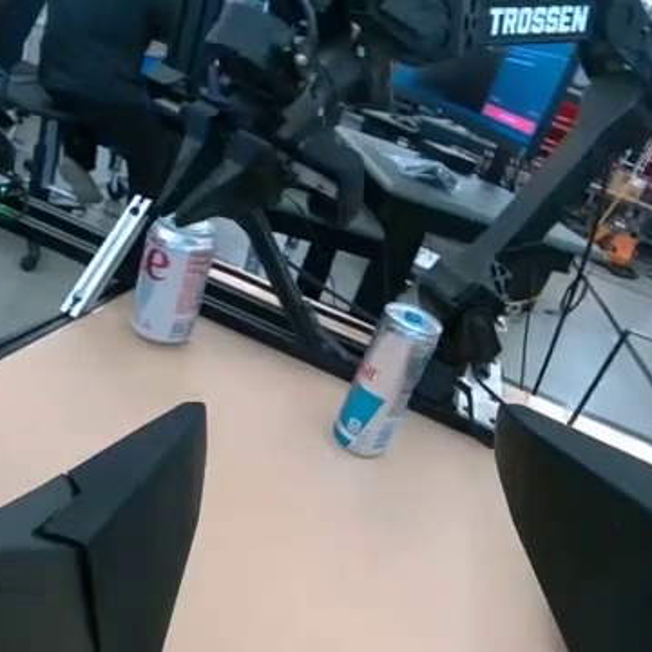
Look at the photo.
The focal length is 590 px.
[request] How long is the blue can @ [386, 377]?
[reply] 14.8 centimeters
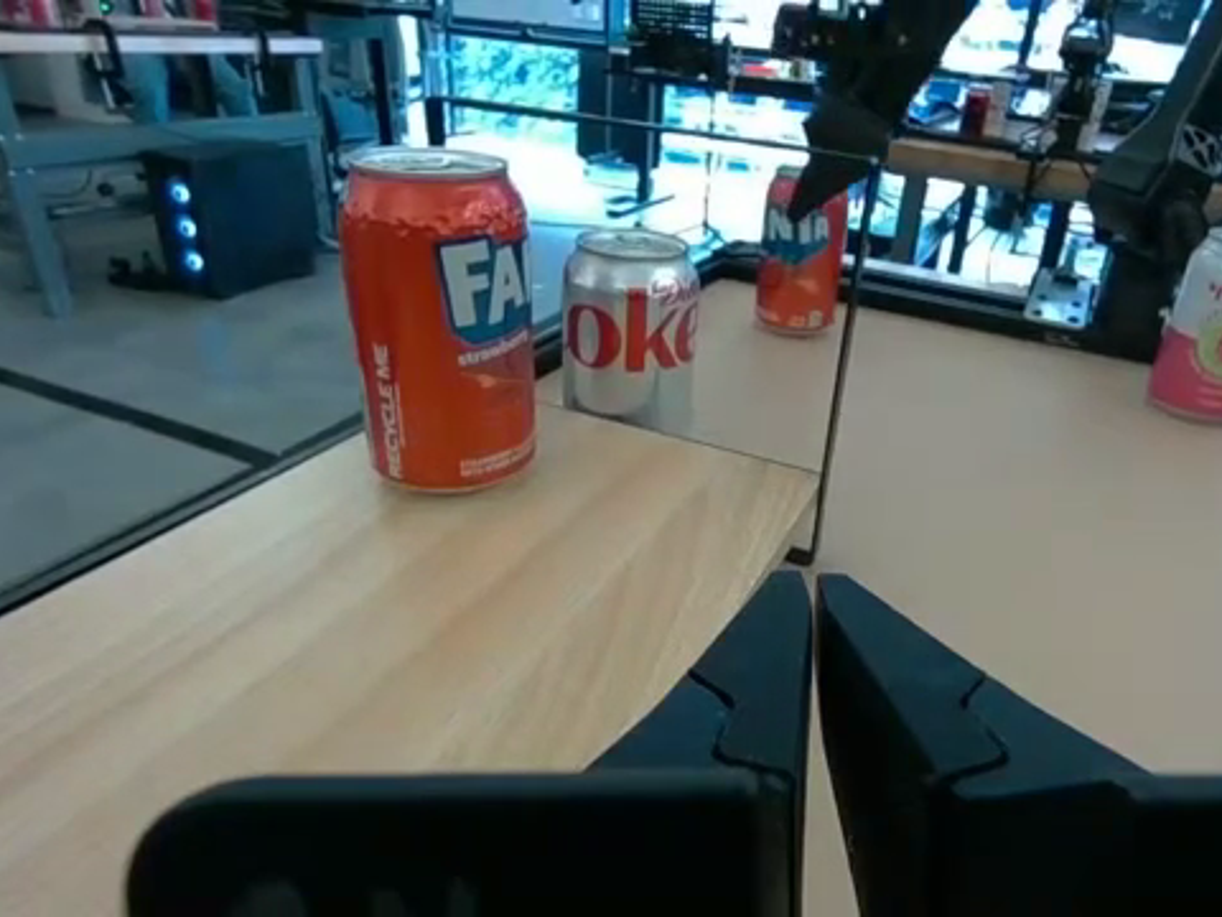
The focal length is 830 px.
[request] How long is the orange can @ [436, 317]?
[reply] 12.7 centimeters
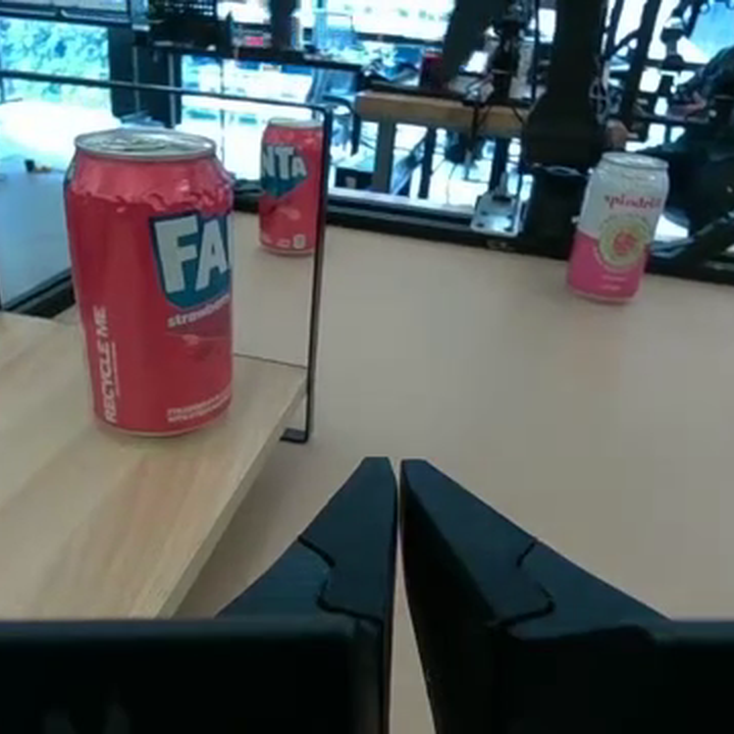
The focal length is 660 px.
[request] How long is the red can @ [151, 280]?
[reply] 12.8 centimeters
